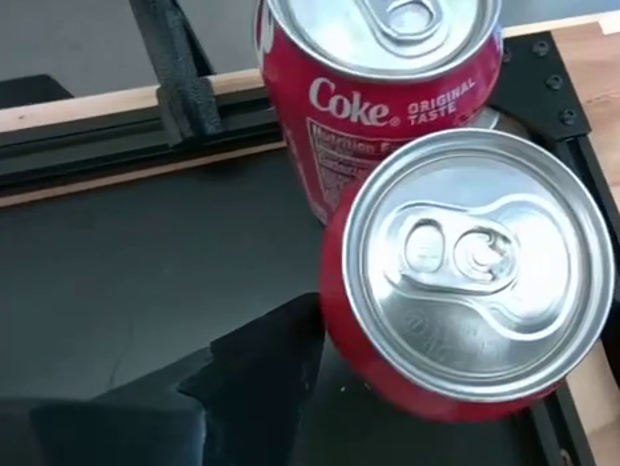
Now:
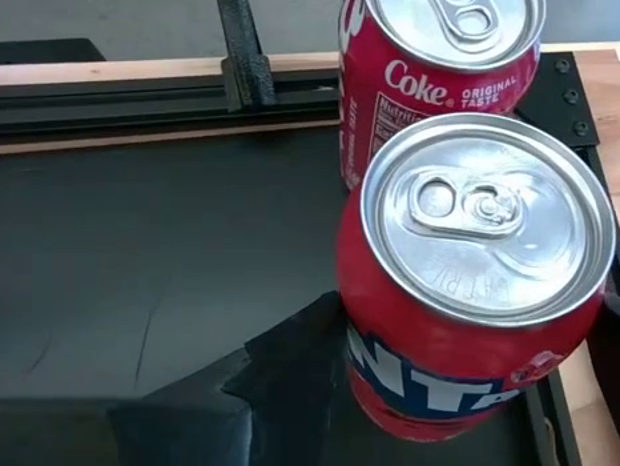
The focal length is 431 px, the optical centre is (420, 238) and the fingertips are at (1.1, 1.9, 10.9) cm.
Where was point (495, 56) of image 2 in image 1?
[445, 57]
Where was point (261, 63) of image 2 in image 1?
[201, 87]
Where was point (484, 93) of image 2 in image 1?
[437, 104]
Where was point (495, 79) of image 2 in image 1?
[448, 85]
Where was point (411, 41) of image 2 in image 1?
[335, 53]
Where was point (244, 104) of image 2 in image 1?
[185, 136]
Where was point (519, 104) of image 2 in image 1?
[490, 101]
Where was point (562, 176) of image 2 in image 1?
[556, 198]
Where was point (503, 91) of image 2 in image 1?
[460, 97]
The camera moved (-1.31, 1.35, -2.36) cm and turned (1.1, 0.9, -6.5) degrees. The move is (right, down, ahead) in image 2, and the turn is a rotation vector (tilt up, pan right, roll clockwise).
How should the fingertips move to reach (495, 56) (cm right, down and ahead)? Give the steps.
Match in image 1: (445, 57)
Lens distortion: small
With the camera's turn undone = (445, 57) rotated by (-1.1, -0.9, 6.5) degrees = (458, 70)
Shift in x = 458 - 495 = -37 px
Pixels from centre = 458 - 420 = 38 px
Depth = (focal length * move right - pixels from centre * move ahead) / shift = (431 * (-1.31) - 38 * (-2.36)) / (-37) = (-564.61 - (-89.68)) / (-37) = -474.93 / (-37) = 12.8 cm
Right of the camera = (x - centre x) * depth / focal length = (495 - 420) * 12.8 / 431 = 2.2 cm
Down from the camera = (y - centre y) * depth / focal length = (56 - 238) * 12.8 / 431 = -5.4 cm
Offset = (right, down, depth) - fingertips = (2.2, -5.4, 12.8) - (1.1, 1.9, 10.9) = (1.1, -7.3, 1.9) cm
Between the fingers? no
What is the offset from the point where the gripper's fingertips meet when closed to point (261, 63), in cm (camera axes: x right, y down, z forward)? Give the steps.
Match in image 1: (201, 87)
Lens distortion: small
With the camera's turn undone = (201, 87) rotated by (-1.1, -0.9, 6.5) degrees = (212, 71)
Shift in x = 212 - 261 = -49 px
Pixels from centre = 212 - 420 = -208 px
Depth = (focal length * move right - pixels from centre * move ahead) / shift = (431 * (-1.31) - (-208) * (-2.36)) / (-49) = (-564.61 - 490.88) / (-49) = -1055.49 / (-49) = 21.5 cm
Right of the camera = (x - centre x) * depth / focal length = (261 - 420) * 21.5 / 431 = -7.9 cm
Down from the camera = (y - centre y) * depth / focal length = (63 - 238) * 21.5 / 431 = -8.7 cm
Offset = (right, down, depth) - fingertips = (-7.9, -8.7, 21.5) - (1.1, 1.9, 10.9) = (-9.0, -10.6, 10.6) cm
Between the fingers? no
